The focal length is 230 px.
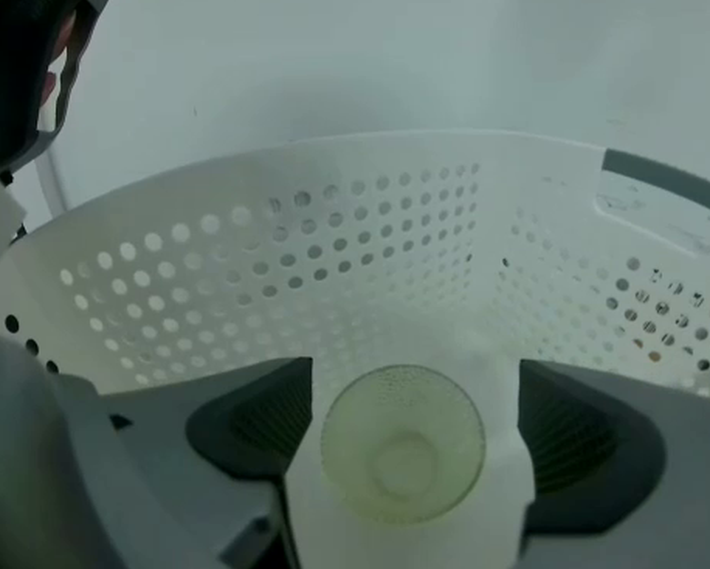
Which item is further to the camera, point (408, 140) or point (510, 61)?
point (510, 61)

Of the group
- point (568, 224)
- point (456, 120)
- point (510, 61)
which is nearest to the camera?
point (568, 224)

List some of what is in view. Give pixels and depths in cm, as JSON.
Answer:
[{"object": "perforated white basket", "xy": [375, 242], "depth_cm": 15.6}]

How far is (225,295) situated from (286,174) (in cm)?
7.8

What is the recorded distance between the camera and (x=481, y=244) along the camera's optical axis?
19.6 centimetres

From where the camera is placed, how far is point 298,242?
137 mm

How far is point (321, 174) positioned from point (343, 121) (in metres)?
0.392

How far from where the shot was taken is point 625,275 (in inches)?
3.47

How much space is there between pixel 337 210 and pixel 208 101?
0.420 metres

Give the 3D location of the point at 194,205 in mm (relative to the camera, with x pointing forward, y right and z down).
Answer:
(105, -80, -35)

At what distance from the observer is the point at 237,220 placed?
0.385ft

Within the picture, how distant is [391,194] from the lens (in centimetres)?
13.9

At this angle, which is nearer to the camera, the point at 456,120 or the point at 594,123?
the point at 594,123

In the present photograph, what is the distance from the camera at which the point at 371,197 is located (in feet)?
0.445

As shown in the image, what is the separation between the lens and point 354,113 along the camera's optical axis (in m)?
0.402

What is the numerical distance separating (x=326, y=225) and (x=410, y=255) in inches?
2.75

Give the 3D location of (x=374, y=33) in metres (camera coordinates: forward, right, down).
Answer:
(0.305, 0.009, -0.484)

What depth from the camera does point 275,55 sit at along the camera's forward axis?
0.302 meters
